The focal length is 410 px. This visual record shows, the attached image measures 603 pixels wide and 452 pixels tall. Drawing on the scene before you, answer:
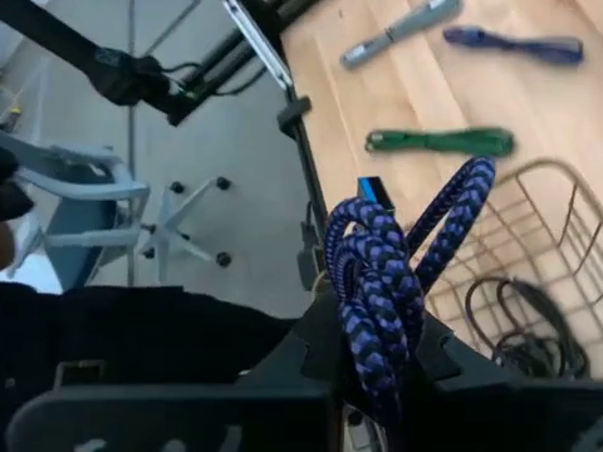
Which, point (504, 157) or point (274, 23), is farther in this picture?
point (274, 23)

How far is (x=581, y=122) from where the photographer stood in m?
0.362

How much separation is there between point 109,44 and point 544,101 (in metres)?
3.925

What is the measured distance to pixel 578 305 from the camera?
0.330m

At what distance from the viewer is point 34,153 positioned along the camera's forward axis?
4.939ft

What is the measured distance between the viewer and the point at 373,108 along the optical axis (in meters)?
0.520

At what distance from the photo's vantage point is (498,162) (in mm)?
401

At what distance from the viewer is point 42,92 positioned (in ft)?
14.642

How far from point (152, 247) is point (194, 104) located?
149.0 centimetres

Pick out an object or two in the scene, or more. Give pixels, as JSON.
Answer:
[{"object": "blue-purple braided cable", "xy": [377, 291]}]

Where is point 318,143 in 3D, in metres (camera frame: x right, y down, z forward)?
(0.024, -0.114, 0.566)

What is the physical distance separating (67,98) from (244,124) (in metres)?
2.728

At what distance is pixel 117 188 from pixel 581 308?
153.3 centimetres

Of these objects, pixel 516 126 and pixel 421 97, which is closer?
pixel 516 126

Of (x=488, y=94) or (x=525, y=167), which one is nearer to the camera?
(x=525, y=167)

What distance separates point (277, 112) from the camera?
1.934 m

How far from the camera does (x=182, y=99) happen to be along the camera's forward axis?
0.777 metres

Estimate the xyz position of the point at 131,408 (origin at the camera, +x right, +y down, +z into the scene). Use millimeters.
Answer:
(-15, 16, 36)
